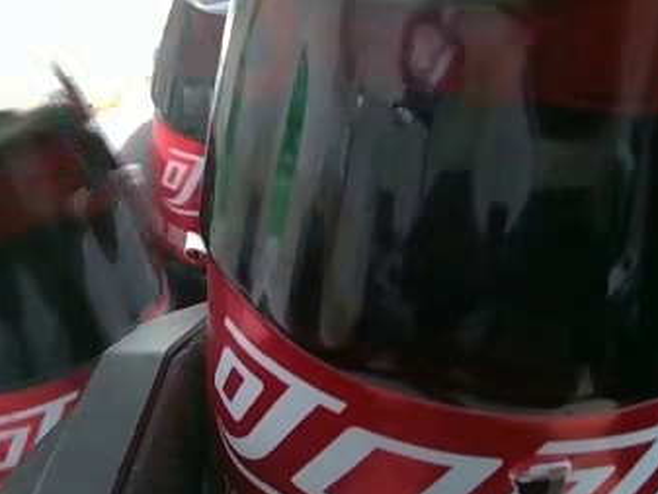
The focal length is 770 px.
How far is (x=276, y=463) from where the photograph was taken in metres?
0.064

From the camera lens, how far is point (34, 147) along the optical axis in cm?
11.2

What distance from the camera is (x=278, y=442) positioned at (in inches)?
2.50

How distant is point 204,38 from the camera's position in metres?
0.172

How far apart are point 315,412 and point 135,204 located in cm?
8.2

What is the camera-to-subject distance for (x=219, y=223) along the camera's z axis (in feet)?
0.211

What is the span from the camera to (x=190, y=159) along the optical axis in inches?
7.05

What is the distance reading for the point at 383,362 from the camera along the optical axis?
56 mm

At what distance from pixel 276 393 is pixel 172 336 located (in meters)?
0.023

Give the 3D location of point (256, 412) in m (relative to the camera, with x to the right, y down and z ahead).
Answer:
(-0.006, 0.014, 0.064)

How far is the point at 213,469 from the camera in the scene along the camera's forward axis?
2.97 inches

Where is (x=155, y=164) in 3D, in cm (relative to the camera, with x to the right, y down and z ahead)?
(-4.1, -1.9, 18.6)

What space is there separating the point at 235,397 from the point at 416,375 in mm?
19

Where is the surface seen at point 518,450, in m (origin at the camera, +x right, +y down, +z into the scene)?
(0.014, 0.015, 0.056)

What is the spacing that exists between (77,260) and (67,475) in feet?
0.194

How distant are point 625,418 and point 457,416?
0.013 meters

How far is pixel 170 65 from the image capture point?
17.6 cm
